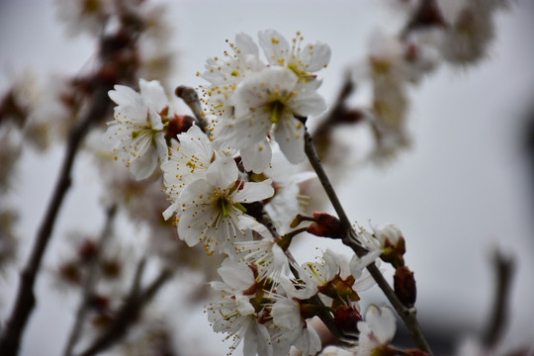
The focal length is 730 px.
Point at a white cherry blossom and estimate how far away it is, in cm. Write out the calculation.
Pixel: (269, 116)
Edge pixels: (236, 148), (301, 85)
Apparent span = √((301 - 236)² + (148 - 85)²) = 91 px
Real span ≈ 2.0 cm
Depth = focal length × real span / apparent span = 730 × 2.0 / 91 = 16.0 cm
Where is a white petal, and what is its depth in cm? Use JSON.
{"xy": [291, 139], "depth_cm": 16.2}
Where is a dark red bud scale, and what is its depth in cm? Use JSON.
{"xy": [405, 286], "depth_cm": 16.4}
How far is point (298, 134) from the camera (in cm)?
16.0
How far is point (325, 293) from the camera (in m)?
0.17
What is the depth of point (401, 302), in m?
0.16
